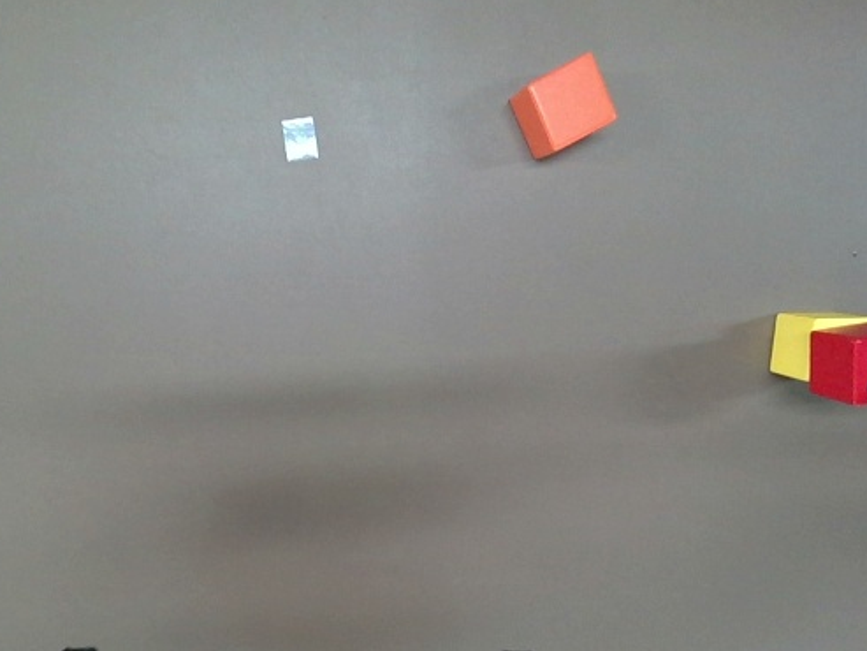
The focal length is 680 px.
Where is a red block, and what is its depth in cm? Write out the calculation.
Pixel: (845, 352)
Edge pixels: (847, 403), (851, 326)
Size in pixels = √((851 − 847)² + (403 − 326)²) = 77 px
Physical size ≈ 5.7 cm
Distance = focal length × physical size ÷ size in pixels = 680 × 5.7 ÷ 77 = 50.3 cm
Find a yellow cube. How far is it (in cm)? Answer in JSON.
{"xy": [794, 329], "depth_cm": 53.8}
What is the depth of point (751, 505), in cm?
59.5
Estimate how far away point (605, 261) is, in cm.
54.4
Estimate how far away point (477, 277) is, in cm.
54.5
